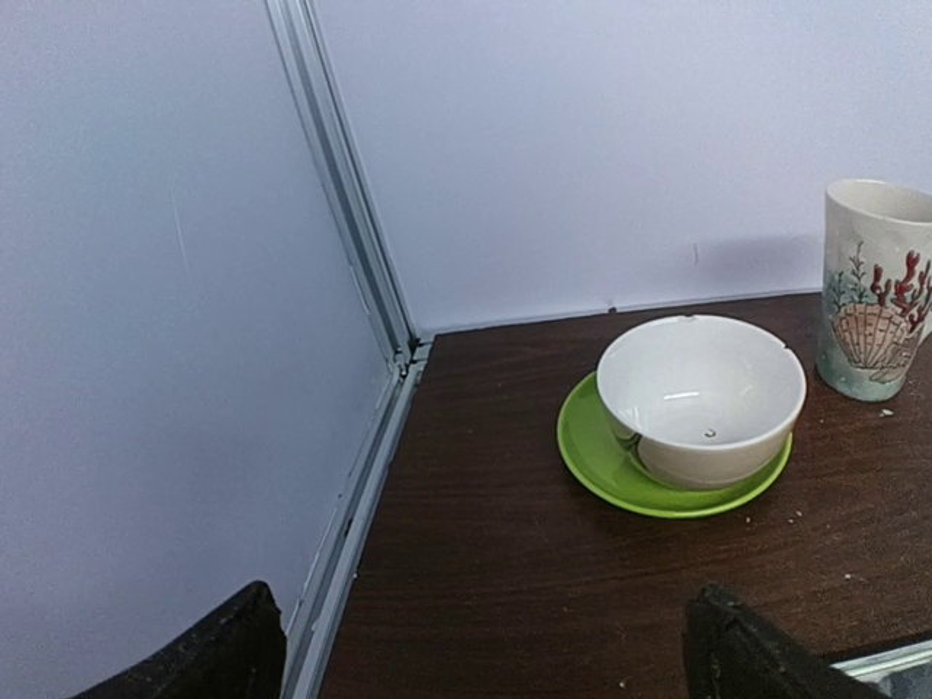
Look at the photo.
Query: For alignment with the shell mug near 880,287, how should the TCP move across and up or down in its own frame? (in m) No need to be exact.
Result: 0.24 m right and 0.04 m up
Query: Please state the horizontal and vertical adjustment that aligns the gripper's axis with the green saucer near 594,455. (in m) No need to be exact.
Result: 0.07 m right and 0.08 m down
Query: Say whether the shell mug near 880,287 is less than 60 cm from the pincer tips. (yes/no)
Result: Yes
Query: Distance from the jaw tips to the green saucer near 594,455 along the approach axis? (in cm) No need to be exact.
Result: ~18 cm
